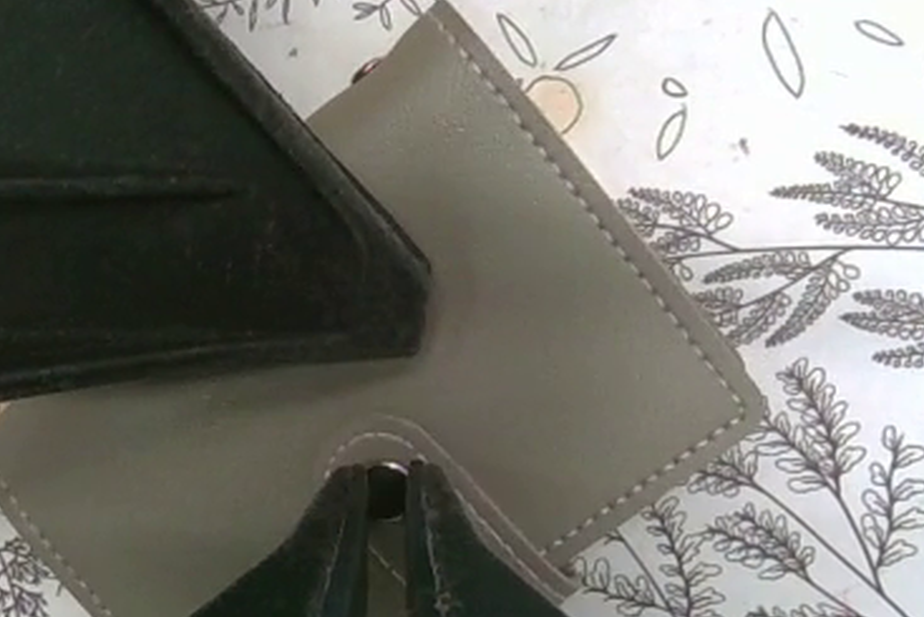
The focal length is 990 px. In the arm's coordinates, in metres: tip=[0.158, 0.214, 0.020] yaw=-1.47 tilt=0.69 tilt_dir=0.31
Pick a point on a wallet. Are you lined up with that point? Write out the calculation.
Wallet: pixel (570, 386)
Going straight down, the gripper lands at: (391, 484)
Offset right in the image ≈ 0.027 m
Offset up in the image ≈ 0.015 m
Image right, in the arm's axes = (cos(yaw), sin(yaw)) = (cos(-1.47), sin(-1.47)) = (0.101, -0.995)
Image up, in the arm's axes = (-sin(yaw), cos(yaw)) = (0.995, 0.101)
Move = offset right × image right + offset up × image up = 0.027 × (0.101, -0.995) + 0.015 × (0.995, 0.101) = (0.018, -0.025) m
New position = tip + move = (0.158, 0.214) + (0.018, -0.025) = (0.176, 0.189) m
Length of the move = √(0.018² + (-0.025)²) = 0.031 m
Lined up (within 0.02 m)? 0.031 ≥ 0.02, so no
